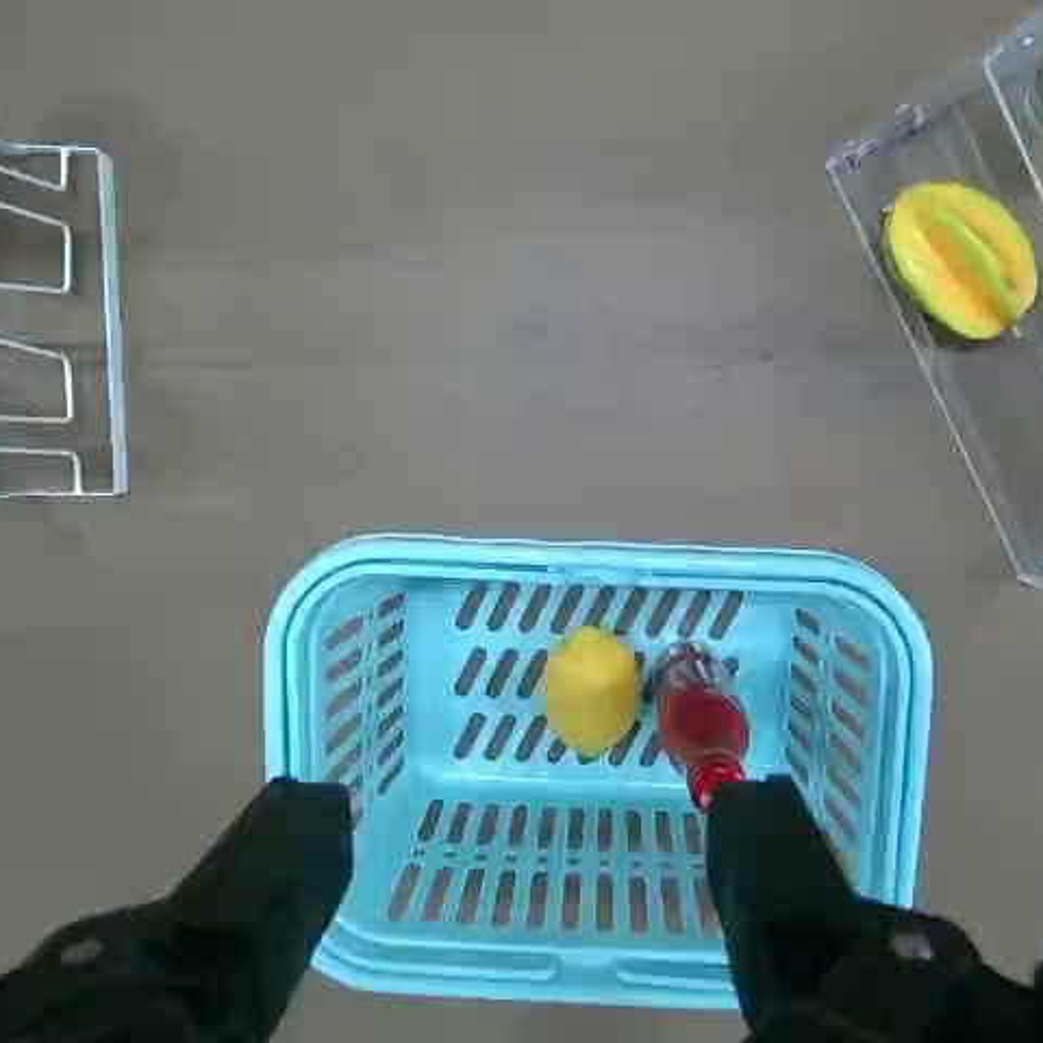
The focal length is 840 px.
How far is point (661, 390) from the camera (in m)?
0.563
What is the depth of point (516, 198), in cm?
55.0
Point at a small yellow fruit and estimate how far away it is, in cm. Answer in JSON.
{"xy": [592, 689], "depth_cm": 52.7}
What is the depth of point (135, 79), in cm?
54.8
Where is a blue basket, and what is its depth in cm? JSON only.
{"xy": [583, 563], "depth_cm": 39.8}
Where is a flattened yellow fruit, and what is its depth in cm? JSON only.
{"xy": [959, 255], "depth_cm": 48.9}
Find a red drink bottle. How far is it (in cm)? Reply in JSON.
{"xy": [700, 724], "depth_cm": 44.7}
